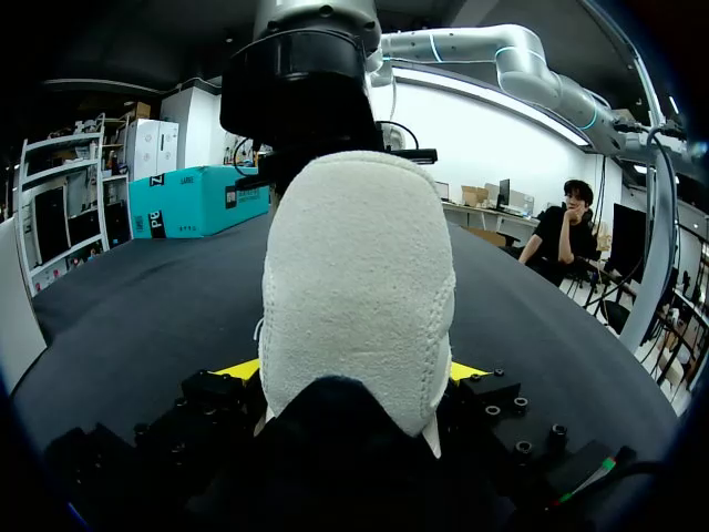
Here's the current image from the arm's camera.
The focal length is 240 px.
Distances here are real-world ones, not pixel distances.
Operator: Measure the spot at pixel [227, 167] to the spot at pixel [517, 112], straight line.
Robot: roughly 4.109 meters
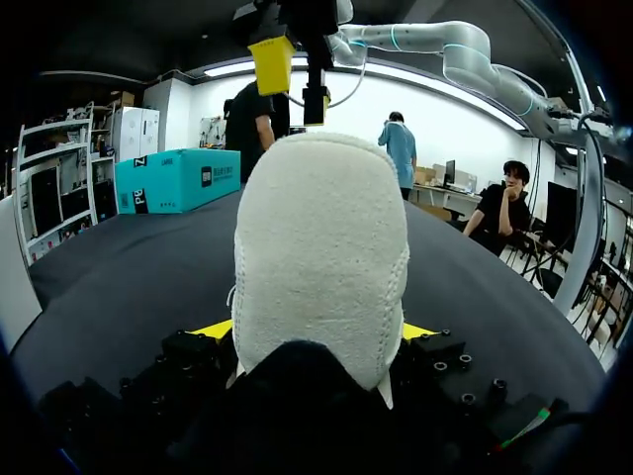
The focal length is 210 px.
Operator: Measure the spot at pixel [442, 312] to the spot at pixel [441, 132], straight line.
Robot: roughly 3.767 meters
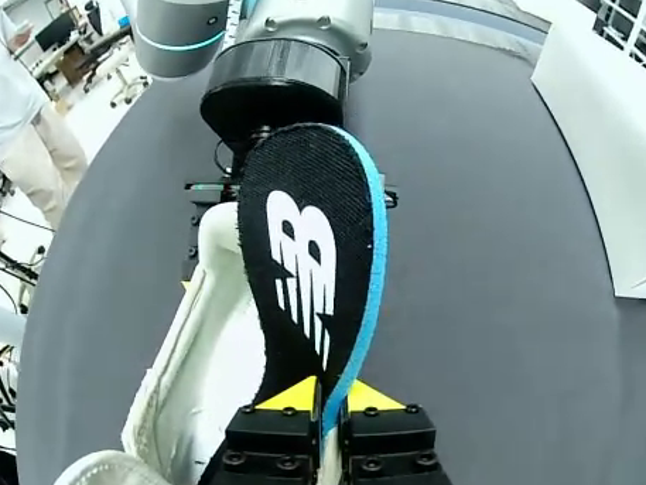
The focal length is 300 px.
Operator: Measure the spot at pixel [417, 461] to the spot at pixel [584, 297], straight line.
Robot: roughly 0.250 meters
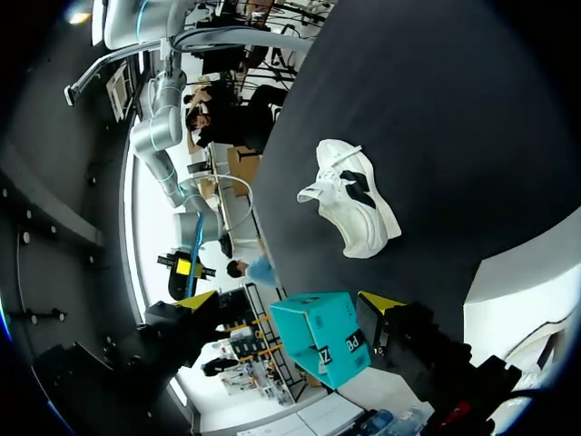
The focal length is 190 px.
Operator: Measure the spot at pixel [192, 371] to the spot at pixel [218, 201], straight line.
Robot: roughly 3.207 meters
